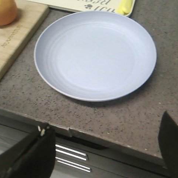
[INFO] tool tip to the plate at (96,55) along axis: 270 millimetres
